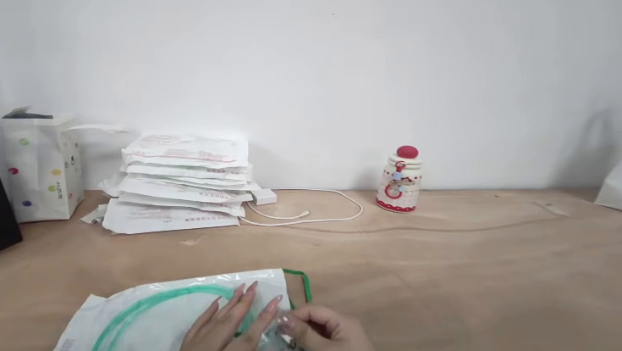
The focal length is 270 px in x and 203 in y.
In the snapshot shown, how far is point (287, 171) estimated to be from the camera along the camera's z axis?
68.8 cm

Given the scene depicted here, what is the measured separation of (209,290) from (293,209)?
30.8 centimetres

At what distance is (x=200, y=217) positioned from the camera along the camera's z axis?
518 mm

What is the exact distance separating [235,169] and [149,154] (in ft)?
0.552

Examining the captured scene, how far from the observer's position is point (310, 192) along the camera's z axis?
2.378ft

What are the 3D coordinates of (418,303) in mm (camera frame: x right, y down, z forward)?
(129, 212, 457)

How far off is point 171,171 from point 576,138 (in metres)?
1.048

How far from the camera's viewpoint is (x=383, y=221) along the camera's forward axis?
0.631 metres

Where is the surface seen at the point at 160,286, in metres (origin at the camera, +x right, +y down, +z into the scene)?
(-0.186, 0.181, 0.341)

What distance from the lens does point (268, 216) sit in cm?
58.8

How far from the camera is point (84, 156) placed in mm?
495

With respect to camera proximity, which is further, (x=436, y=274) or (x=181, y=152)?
(x=436, y=274)

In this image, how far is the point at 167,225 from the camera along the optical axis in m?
0.485

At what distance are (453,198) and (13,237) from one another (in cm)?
92.3

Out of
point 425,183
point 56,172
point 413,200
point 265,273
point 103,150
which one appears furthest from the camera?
point 425,183

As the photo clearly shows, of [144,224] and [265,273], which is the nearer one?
[265,273]

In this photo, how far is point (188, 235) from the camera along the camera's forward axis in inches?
19.17

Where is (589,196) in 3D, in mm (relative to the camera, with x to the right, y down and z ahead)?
(666, 44, 895)

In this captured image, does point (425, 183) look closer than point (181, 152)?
No

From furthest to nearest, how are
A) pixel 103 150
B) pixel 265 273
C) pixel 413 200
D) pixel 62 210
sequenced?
pixel 413 200 → pixel 103 150 → pixel 62 210 → pixel 265 273

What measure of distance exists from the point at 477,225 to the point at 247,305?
0.538 meters

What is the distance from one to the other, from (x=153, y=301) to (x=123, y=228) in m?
0.195

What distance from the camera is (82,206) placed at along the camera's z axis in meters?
0.512
